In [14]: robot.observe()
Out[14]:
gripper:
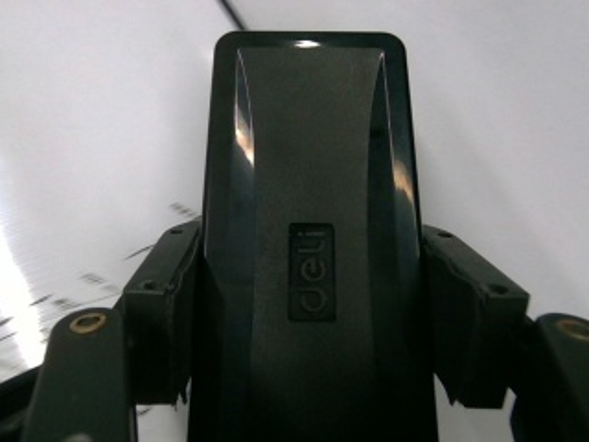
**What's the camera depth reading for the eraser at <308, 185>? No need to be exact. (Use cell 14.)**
~79 mm

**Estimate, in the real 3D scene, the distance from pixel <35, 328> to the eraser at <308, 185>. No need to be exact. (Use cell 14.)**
~84 mm

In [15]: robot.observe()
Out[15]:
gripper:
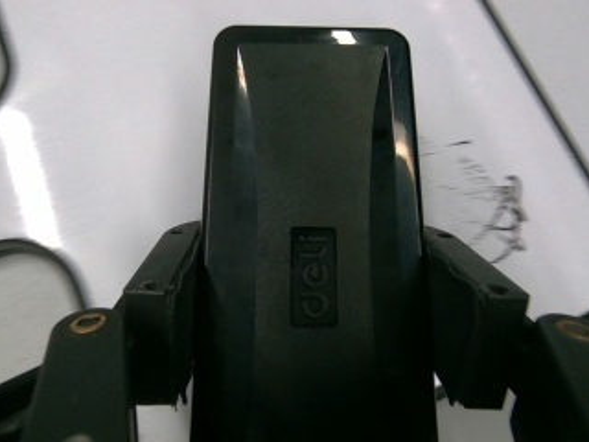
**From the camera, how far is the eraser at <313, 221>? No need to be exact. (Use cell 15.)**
~77 mm

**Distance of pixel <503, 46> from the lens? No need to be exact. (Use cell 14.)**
~163 mm

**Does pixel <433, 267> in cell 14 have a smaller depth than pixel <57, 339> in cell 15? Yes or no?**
No

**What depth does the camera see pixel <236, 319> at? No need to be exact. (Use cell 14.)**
~71 mm

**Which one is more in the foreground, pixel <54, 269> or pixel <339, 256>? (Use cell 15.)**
Pixel <339, 256>

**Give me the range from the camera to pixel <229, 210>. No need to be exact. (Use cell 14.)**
~77 mm

